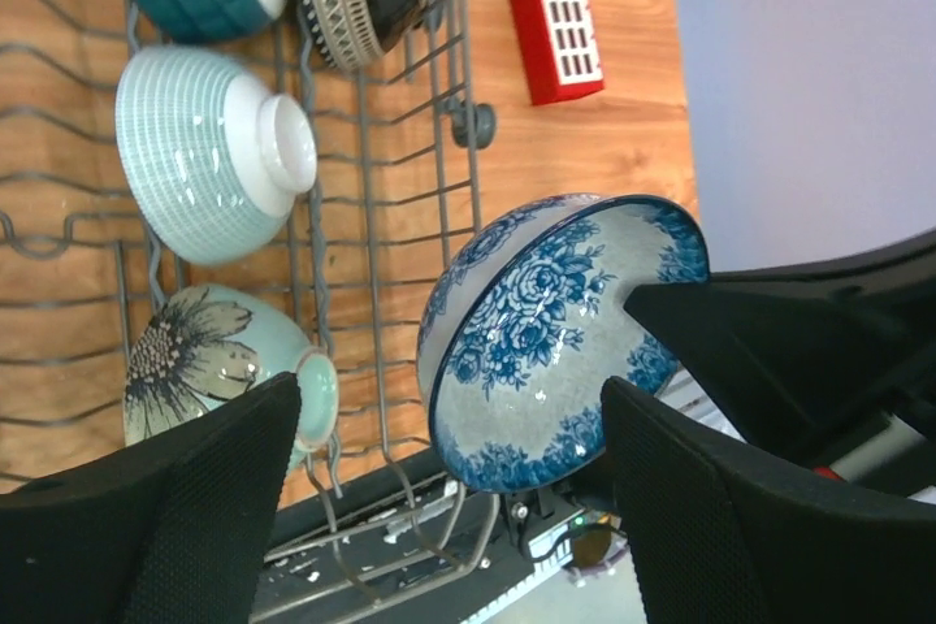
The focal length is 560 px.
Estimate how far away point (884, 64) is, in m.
0.53
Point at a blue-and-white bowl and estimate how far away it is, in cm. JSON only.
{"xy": [529, 332], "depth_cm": 23.9}
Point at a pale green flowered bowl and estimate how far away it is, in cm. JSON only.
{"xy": [219, 341], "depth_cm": 25.7}
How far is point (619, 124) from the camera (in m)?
0.56
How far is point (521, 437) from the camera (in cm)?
23.0
